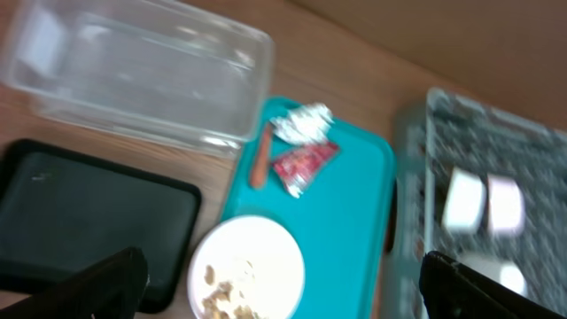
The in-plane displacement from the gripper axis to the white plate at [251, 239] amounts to 2.2 inches left and 10.0 inches down.
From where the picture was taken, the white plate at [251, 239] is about 18.7 inches away.
